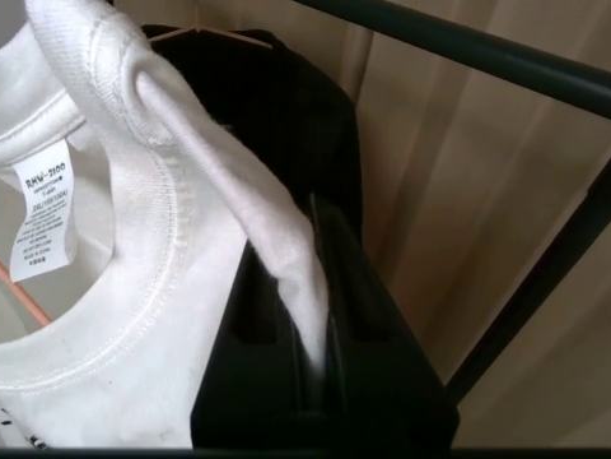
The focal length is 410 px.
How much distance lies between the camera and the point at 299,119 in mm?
579

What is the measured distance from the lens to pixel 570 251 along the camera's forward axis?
0.292m

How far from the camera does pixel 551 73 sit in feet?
0.833

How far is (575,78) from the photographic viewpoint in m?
0.249

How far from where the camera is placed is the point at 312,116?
0.576 metres

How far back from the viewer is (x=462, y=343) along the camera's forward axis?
94.0 centimetres

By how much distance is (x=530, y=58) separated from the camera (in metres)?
0.258
